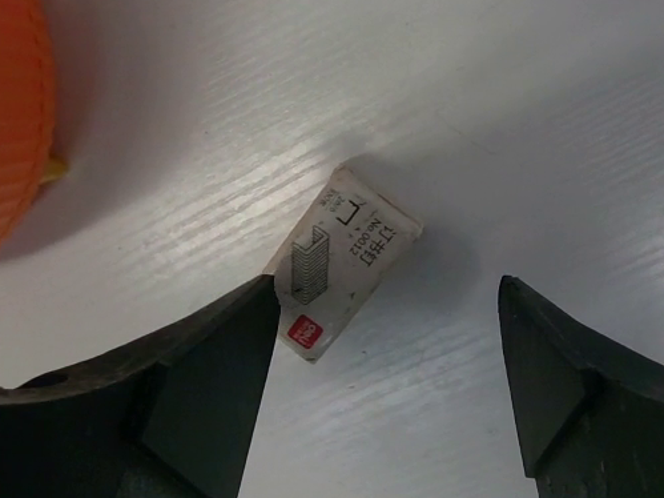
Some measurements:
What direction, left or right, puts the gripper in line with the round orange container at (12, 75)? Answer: left
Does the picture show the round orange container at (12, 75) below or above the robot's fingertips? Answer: above
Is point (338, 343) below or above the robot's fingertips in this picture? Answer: below
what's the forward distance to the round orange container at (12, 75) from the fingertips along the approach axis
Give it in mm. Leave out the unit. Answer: 28
